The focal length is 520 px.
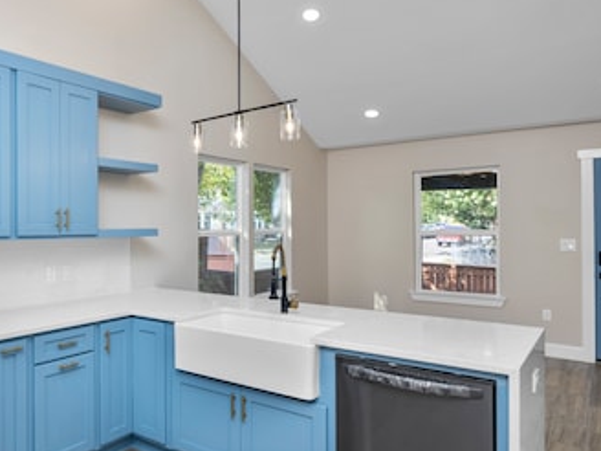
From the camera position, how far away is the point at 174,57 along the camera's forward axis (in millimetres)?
4225

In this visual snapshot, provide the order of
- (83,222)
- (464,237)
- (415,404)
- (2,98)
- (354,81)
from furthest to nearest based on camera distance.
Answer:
(464,237) → (354,81) → (83,222) → (2,98) → (415,404)

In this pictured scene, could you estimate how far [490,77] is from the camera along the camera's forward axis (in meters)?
5.06

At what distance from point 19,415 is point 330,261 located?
191 inches

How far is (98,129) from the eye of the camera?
3.24 metres

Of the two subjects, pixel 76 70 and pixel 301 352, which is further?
pixel 76 70

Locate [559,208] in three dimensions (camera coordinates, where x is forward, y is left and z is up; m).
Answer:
(5.79, -2.48, 0.18)

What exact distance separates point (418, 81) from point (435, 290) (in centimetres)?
248

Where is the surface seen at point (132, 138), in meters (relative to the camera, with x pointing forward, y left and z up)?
(3.76, 1.28, 0.66)

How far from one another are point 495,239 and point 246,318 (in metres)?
3.89

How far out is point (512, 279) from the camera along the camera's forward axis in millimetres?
6000

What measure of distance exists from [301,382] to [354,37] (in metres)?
3.34

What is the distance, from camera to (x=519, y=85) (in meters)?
5.13

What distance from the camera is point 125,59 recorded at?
3743 mm

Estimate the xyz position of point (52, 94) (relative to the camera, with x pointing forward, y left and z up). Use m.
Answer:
(2.81, 1.45, 0.77)

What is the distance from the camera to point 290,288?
19.7 feet

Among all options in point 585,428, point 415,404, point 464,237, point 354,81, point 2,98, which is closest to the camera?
point 415,404

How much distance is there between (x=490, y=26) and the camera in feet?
14.6

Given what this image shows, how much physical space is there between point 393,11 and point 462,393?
3.27 metres

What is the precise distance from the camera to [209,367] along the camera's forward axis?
2.61 metres

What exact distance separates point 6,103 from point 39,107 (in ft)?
0.65
